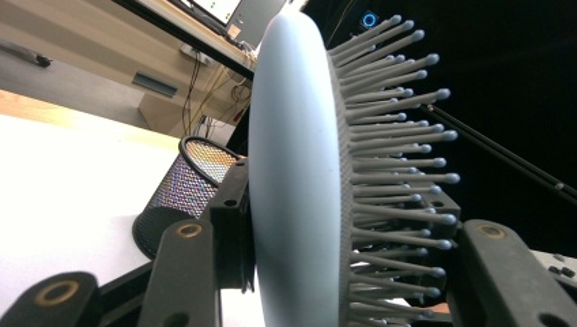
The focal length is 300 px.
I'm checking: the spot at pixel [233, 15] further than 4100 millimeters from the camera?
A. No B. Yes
A
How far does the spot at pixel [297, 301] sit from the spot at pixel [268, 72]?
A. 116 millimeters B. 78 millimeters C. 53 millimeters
C
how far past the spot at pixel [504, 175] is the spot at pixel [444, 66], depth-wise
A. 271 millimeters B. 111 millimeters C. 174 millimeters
C
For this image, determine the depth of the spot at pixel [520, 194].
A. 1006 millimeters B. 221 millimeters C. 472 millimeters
A
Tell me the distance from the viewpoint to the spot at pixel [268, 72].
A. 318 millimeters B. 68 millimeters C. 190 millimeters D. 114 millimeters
B
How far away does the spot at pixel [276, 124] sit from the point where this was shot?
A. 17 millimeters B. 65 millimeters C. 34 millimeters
B
